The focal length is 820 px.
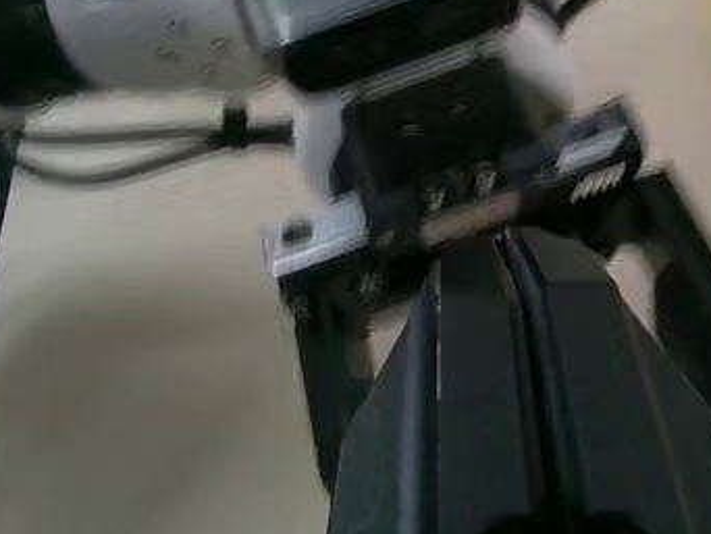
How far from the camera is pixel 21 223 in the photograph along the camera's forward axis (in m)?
0.355

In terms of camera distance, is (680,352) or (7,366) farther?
(7,366)

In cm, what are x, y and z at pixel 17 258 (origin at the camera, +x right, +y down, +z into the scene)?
(-13.2, -0.4, 34.4)

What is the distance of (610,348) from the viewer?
6.8 centimetres

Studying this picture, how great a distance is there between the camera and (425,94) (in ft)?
0.557

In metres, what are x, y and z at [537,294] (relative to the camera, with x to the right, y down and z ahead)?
(0.017, 0.002, 0.076)

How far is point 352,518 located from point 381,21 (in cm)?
9.2

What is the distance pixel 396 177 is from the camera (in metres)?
0.163

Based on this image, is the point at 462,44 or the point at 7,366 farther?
the point at 7,366

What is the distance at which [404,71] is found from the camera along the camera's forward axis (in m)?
0.164

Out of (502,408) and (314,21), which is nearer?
(502,408)

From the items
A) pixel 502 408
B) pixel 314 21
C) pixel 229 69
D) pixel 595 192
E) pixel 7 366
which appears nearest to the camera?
pixel 502 408

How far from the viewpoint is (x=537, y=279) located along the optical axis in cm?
7.7

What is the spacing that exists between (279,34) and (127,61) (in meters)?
0.127

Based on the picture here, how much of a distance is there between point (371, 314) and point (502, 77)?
57 millimetres

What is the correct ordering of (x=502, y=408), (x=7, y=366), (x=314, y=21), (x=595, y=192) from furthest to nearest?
1. (x=7, y=366)
2. (x=595, y=192)
3. (x=314, y=21)
4. (x=502, y=408)

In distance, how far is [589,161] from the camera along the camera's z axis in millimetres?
161

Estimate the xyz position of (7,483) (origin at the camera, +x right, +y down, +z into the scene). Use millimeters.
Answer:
(-106, 66, 274)

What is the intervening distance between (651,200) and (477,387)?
0.370 feet

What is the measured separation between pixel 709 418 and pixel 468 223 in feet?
0.335

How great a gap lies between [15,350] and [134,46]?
132 millimetres

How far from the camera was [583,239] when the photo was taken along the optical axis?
7.00 inches

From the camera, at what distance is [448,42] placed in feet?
0.490
